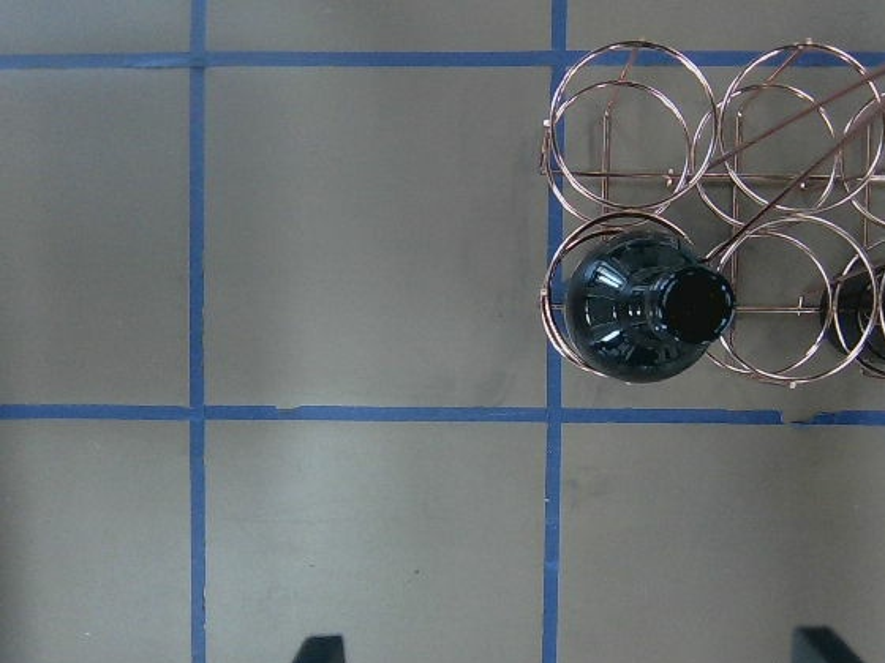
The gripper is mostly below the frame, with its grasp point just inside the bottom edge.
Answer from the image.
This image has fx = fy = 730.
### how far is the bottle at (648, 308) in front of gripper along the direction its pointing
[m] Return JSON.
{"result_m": 0.097}

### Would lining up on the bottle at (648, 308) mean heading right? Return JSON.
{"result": true}

